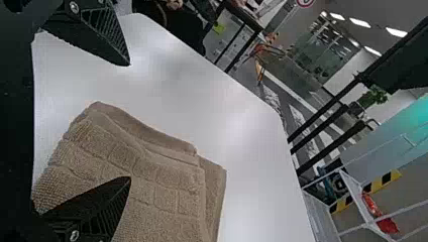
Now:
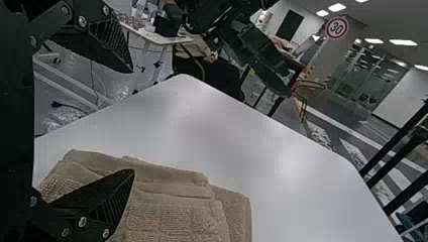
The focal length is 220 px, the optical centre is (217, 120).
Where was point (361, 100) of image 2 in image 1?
[316, 72]
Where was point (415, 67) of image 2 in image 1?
[365, 48]
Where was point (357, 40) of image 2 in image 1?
[323, 13]
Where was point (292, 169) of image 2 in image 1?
[224, 106]
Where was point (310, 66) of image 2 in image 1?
[276, 31]
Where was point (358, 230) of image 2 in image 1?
[262, 151]
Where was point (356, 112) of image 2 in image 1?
[309, 83]
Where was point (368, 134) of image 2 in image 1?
[315, 104]
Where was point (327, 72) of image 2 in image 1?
[291, 40]
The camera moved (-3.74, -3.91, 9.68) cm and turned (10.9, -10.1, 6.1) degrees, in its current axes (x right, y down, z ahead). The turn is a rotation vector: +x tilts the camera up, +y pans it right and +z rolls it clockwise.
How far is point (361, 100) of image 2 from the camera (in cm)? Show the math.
In image 1: (316, 72)
Lens distortion: small
Corrected for the turn = (316, 72) rotated by (-10.9, 10.1, -6.1) degrees = (359, 99)
Disparity in x = 359 - 361 = -2 px, too small to triangulate
Depth ≈ 639.6 cm
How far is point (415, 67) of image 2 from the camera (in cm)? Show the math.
In image 1: (365, 48)
Lens distortion: small
Corrected for the turn = (365, 48) rotated by (-10.9, 10.1, -6.1) degrees = (411, 67)
Disparity in x = 411 - 415 = -4 px, too small to triangulate
Depth ≈ 604.0 cm
